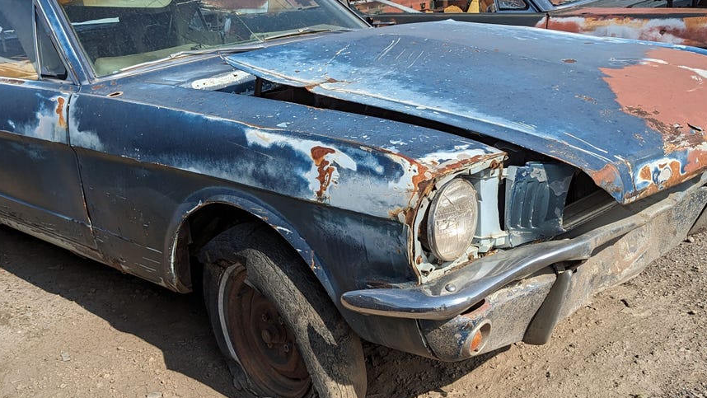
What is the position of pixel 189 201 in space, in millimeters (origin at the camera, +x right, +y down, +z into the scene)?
(-557, 9, 2566)

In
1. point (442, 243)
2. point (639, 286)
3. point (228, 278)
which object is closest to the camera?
point (442, 243)

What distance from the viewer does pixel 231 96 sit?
8.64ft

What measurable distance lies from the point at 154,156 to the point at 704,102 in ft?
5.92

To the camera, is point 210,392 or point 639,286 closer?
point 210,392

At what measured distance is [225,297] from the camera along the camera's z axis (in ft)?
9.03

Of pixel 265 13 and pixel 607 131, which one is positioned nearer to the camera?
pixel 607 131

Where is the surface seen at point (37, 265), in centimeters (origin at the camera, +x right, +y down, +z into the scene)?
(-174, 37, 409)

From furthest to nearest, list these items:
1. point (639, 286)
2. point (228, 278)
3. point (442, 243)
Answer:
point (639, 286), point (228, 278), point (442, 243)

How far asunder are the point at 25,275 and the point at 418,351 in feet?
8.65

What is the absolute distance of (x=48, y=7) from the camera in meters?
3.12

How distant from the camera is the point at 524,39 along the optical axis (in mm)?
3170

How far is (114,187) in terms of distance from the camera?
2813 mm

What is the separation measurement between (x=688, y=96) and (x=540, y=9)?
107 inches

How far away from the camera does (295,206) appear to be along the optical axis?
225cm

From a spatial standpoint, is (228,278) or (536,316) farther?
(228,278)

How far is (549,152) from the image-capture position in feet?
6.82

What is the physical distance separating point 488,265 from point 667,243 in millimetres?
925

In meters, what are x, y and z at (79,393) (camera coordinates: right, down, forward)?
(-1.05, 0.75, 2.88)

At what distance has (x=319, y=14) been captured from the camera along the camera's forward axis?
3797 mm

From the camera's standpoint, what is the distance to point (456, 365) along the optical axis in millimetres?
2913

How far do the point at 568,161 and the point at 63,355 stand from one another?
7.31 ft

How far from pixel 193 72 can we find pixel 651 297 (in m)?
2.10
